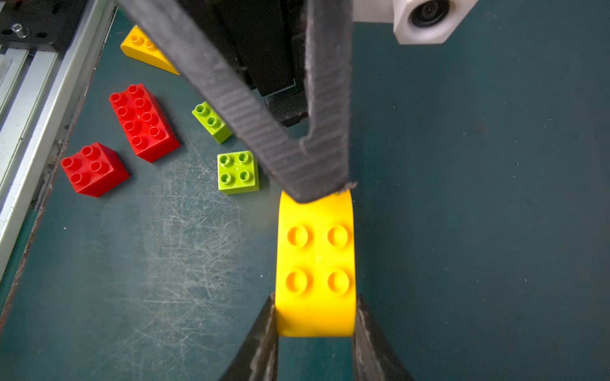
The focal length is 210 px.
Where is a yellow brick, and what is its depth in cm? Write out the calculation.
Position in the image: (316, 267)
Endpoints: (277, 264), (354, 263)
Size in the image = sqrt((354 - 277)**2 + (264 - 263)**2) = 77 px
True size ~ 3.2 cm
Depth = focal length * true size / size in the image = 210 * 3.2 / 77 = 8.7 cm
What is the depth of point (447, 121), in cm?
24.8
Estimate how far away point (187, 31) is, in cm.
5.1
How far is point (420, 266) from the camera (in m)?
0.20
